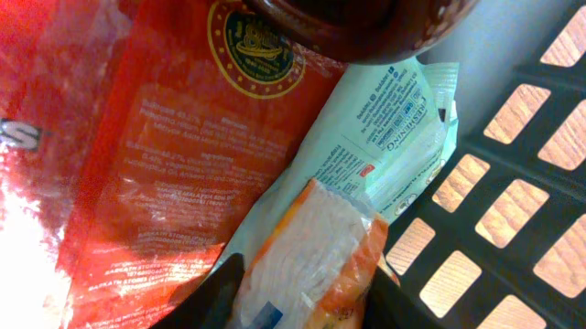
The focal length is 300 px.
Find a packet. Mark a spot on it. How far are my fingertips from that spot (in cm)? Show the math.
Where the fingertips would meet: pixel (292, 269), depth ≈ 9.5 cm
Packet: pixel (308, 277), depth ≈ 7.1 cm
Forward = object depth - fingertip depth = 7.1 - 9.5 = -2.4 cm
Right of the fingertips ≈ 0.4 cm
Down from the fingertips ≈ -0.7 cm
Straight-line distance = √(forward² + right² + down²) = √((-2.4)² + 0.4² + (-0.7)²) = 2.5 cm
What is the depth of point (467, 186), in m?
0.126
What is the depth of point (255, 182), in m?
0.092
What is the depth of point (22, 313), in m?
0.075
